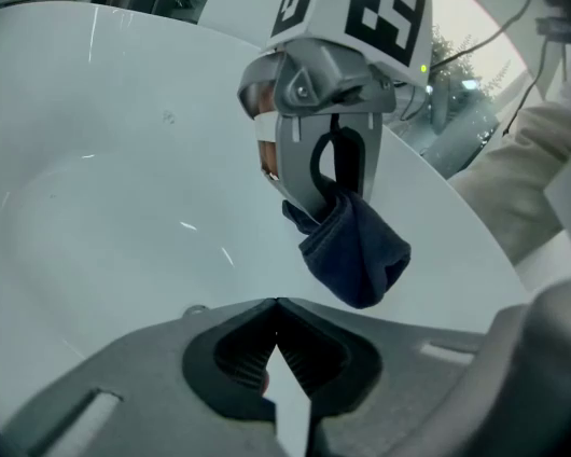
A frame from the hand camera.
Q1. How far apart, point to point, are the spot at pixel (312, 82) and the spot at pixel (224, 213)? (in centimeters)
A1. 30.0

Q2. How far does the spot at pixel (312, 82) lie from the point of view of this shot? (in centimeters)
A2. 7.9

Q3. distance from camera to the spot at pixel (224, 213)? (in centimeters)
A3. 33.4

Q4. Compared with the spot at pixel (309, 126), is the spot at pixel (153, 208) closer to the camera? Write 1 for yes and 0 for no.
A4. 0

Q5. What's the distance to the spot at pixel (245, 248) from the camera position? (in centimeters)
A5. 33.6

Q6. Is the gap between the camera and the spot at pixel (235, 237) smaller than 20 centimetres? Write 1 for yes and 0 for no.
A6. 0

